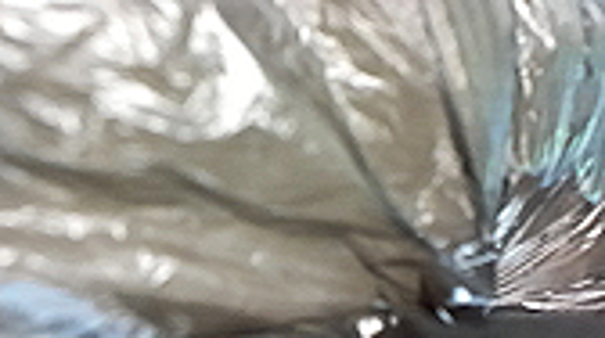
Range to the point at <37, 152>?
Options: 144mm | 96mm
144mm
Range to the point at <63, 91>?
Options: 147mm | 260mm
147mm
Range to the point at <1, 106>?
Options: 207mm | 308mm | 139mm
139mm
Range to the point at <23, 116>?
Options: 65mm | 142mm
142mm
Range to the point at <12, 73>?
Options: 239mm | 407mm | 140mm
140mm
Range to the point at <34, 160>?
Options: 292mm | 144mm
144mm
